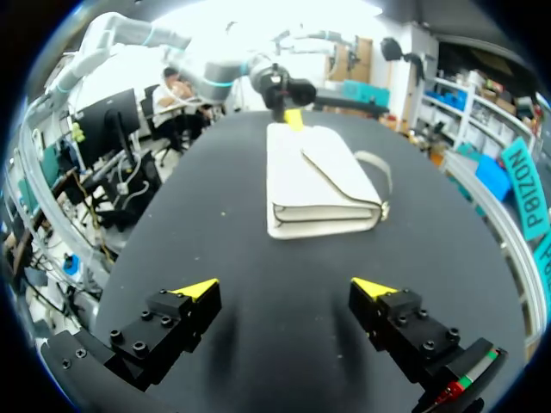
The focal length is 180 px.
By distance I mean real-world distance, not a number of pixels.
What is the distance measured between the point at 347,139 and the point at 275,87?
246 millimetres

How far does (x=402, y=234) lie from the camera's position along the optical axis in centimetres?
21.4

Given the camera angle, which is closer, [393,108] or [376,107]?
[376,107]

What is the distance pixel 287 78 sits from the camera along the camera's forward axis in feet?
1.020

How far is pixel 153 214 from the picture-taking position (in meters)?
0.235

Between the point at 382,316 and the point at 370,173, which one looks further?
the point at 370,173

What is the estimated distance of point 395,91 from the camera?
238.6 centimetres

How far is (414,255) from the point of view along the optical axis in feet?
0.614

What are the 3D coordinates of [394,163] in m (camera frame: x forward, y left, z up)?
(0.370, -0.264, 0.123)

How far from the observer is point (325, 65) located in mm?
1989

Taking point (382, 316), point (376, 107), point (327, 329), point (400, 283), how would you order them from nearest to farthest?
point (382, 316) < point (327, 329) < point (400, 283) < point (376, 107)

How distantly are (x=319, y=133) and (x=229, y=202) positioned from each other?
7.31 inches

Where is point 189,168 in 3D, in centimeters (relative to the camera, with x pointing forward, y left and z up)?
(33.3, 19.5, 9.5)

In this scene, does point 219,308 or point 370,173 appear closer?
point 219,308

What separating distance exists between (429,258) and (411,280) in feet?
0.172

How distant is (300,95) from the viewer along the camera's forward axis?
0.332m

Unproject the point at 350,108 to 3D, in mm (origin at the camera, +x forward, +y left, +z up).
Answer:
(1174, -509, 811)

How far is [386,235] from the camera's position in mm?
213

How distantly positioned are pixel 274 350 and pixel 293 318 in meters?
0.034

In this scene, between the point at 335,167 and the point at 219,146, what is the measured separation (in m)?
0.310

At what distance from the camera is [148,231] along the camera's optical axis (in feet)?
0.689

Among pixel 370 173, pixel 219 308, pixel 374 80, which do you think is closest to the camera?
pixel 219 308

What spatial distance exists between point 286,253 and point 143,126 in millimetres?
4511
